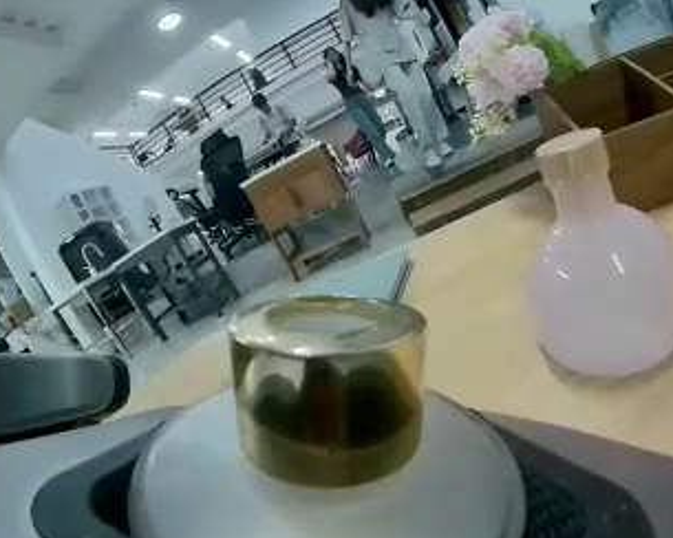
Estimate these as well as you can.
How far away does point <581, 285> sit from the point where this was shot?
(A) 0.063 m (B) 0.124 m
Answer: B
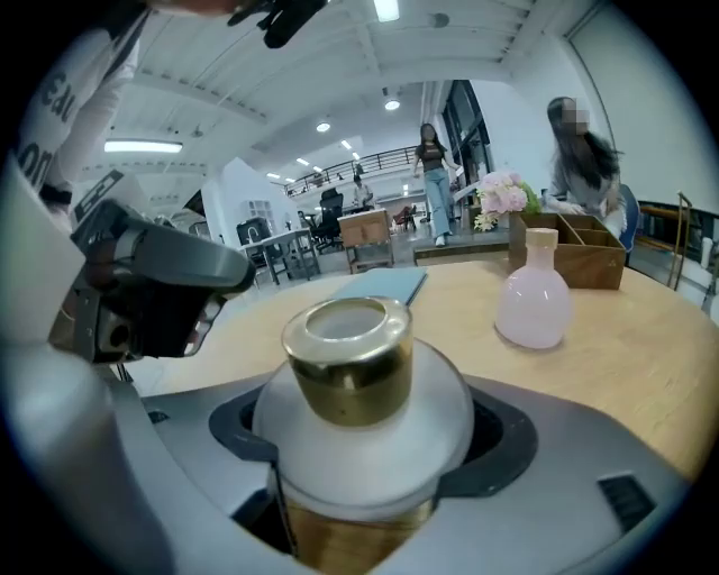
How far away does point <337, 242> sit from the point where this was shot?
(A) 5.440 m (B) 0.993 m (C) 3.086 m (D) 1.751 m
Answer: C
